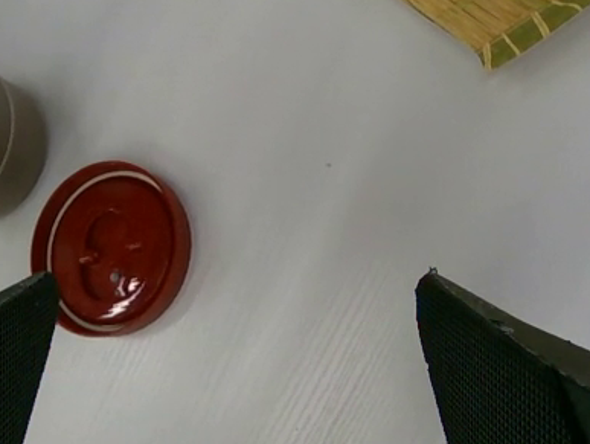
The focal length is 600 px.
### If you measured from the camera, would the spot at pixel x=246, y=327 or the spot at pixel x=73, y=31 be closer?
The spot at pixel x=246, y=327 sits closer.

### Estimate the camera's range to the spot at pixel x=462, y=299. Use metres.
Estimated at 0.130 meters.

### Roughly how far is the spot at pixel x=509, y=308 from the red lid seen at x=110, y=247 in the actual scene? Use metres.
Looks like 0.249 meters.

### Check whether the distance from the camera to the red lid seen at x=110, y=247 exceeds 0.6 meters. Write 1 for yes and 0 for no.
0

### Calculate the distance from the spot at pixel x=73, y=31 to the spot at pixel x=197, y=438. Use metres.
It comes to 0.314 meters.

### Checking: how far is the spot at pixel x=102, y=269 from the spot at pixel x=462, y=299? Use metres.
Roughly 0.311 meters.

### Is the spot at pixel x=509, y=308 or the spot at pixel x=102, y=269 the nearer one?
Should be the spot at pixel x=509, y=308.

